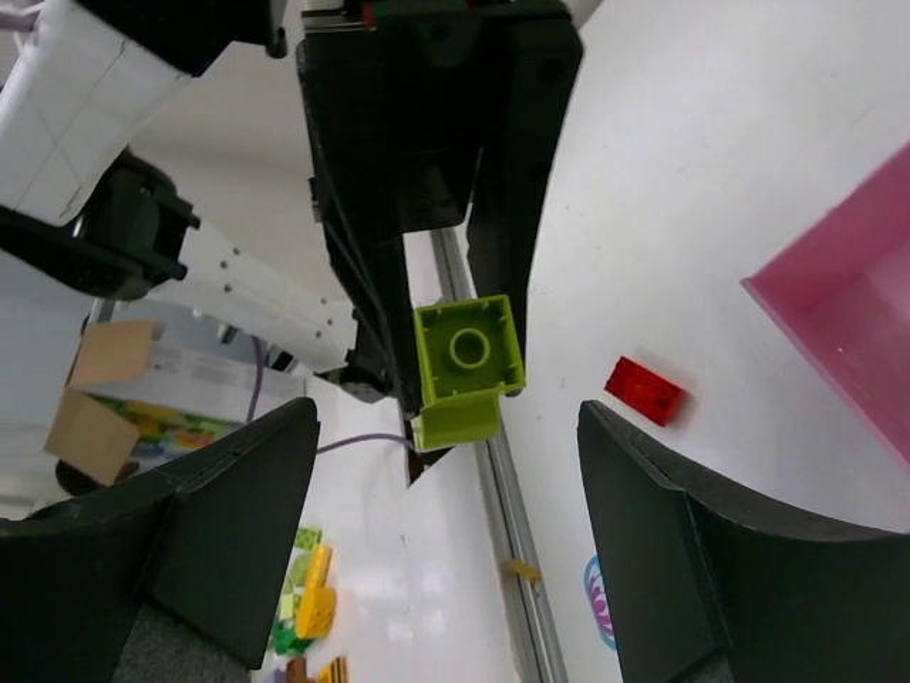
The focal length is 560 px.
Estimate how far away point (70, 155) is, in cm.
30.0
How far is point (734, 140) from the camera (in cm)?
44.0
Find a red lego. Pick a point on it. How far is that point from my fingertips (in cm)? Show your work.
Where the fingertips would meet: at (445, 409), depth ≈ 14.9 cm
Red lego: at (643, 392), depth ≈ 41.8 cm
Ahead = object depth − fingertip depth = 41.8 − 14.9 = 26.9 cm
Right of the fingertips ≈ 13.8 cm
Down from the fingertips ≈ 2.2 cm
Total distance = √(ahead² + right² + down²) = √(26.9² + 13.8² + 2.2²) = 30.3 cm
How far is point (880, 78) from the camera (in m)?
0.363
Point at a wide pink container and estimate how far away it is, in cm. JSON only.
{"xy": [853, 305], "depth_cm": 33.5}
